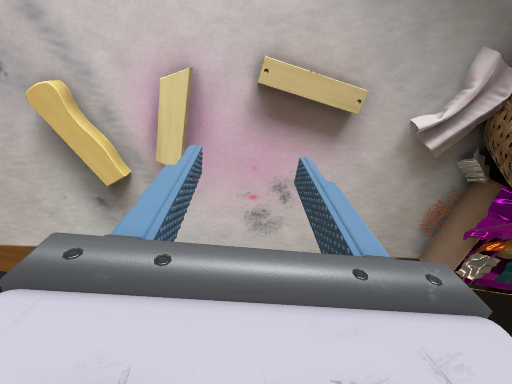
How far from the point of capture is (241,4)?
31.9 centimetres

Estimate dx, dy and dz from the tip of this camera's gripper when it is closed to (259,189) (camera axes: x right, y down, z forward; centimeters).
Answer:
(1.1, 1.8, 23.8)

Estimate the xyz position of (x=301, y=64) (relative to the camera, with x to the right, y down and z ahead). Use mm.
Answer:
(65, -181, 353)

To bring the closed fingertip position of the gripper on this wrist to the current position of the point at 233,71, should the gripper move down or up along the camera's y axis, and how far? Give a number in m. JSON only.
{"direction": "up", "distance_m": 0.149}

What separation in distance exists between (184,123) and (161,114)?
33 millimetres

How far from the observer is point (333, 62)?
13.93 inches

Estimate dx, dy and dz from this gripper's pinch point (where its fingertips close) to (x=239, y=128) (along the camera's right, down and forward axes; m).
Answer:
(-0.021, -0.078, 0.185)

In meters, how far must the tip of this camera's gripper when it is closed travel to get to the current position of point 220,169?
0.22

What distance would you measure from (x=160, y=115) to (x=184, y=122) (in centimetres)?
3.4

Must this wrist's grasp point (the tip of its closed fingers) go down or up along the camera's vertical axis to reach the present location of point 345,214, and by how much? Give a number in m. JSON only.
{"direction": "down", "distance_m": 0.034}

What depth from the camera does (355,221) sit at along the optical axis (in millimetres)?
124

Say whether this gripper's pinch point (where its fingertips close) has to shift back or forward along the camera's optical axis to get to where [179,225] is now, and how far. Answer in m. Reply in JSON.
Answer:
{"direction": "back", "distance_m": 0.070}

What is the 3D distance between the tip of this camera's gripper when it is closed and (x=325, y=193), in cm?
7.8

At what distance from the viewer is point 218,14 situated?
1.058ft

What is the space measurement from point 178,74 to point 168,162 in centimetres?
12.9

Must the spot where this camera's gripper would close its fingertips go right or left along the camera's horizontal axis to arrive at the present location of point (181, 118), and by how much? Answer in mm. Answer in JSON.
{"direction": "left", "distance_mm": 102}

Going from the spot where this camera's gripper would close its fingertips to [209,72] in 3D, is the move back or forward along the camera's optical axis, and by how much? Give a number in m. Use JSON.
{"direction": "forward", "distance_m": 0.147}

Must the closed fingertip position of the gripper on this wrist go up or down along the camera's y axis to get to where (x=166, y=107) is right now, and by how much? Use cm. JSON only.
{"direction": "up", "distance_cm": 9.7}

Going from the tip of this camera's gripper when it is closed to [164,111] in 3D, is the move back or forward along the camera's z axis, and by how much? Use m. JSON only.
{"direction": "forward", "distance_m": 0.146}

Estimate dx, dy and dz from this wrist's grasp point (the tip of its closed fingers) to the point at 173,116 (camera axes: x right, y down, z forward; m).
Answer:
(-0.113, -0.086, 0.149)
